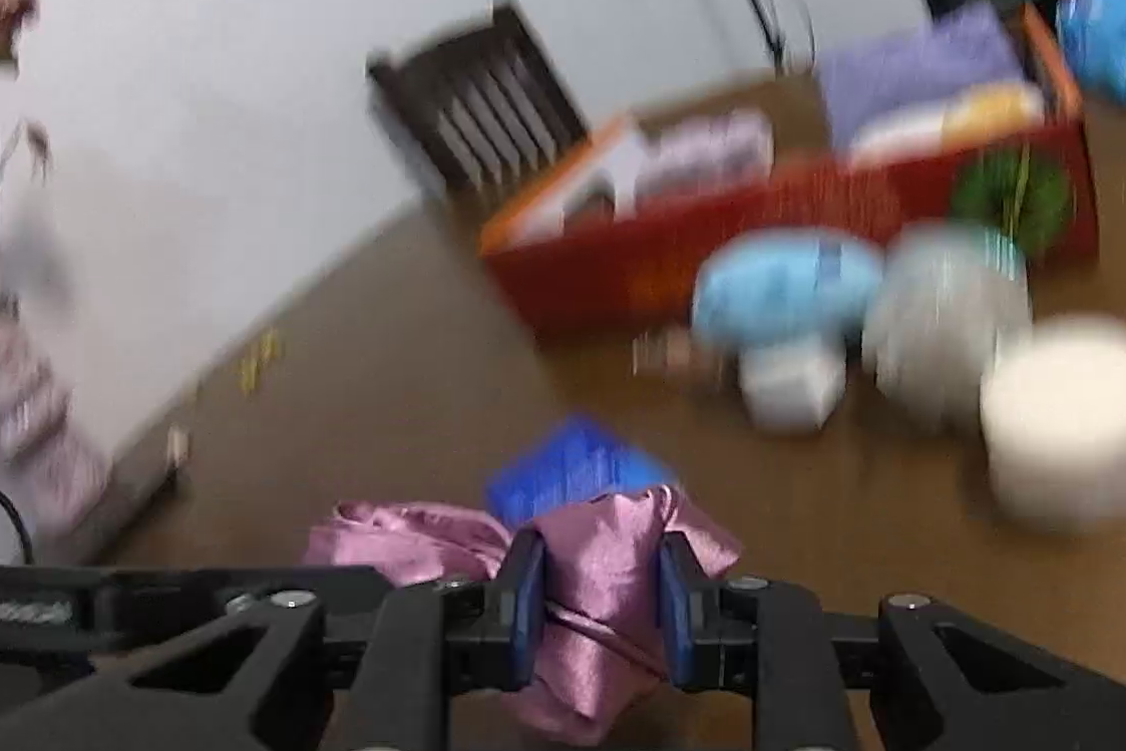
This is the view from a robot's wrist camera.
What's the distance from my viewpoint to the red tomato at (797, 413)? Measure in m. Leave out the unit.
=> not found
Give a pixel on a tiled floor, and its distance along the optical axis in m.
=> not in the image
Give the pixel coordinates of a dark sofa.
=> not in this picture
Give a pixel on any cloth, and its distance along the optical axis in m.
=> (599, 604), 0.130 meters
